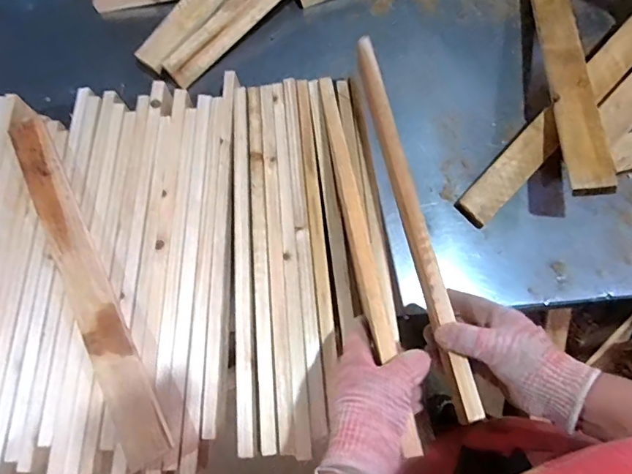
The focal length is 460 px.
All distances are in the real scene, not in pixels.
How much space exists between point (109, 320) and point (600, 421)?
528 mm

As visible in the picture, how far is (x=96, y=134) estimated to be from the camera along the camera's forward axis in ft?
2.177

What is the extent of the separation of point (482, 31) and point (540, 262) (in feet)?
1.357

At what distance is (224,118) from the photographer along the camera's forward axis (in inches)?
26.25

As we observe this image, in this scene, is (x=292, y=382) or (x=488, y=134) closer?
(x=292, y=382)

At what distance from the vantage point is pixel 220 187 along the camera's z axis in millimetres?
630

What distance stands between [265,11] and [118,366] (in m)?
0.587

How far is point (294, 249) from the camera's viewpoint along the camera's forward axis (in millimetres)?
595

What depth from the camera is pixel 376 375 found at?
40.5cm

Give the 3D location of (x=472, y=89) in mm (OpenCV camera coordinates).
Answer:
(255, -239, 740)

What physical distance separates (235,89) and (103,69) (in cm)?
26.2

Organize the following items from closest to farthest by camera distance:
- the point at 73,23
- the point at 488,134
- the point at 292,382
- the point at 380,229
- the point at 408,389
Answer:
the point at 408,389, the point at 292,382, the point at 380,229, the point at 488,134, the point at 73,23

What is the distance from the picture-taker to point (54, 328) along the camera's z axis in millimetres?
573

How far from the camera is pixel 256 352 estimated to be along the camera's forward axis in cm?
55.7

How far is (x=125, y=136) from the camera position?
0.663m

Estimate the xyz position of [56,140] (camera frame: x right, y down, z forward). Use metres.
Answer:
(-0.372, -0.138, 0.654)

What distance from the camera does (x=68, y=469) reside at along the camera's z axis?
20.19 inches

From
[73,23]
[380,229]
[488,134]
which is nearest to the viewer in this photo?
[380,229]

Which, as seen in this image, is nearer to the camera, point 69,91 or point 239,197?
point 239,197

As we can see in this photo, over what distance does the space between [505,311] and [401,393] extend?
15.9 cm

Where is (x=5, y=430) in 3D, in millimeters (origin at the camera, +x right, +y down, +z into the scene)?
(-365, 228, 537)

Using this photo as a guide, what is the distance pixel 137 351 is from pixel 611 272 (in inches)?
25.14

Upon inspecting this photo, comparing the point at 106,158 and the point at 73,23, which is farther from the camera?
the point at 73,23
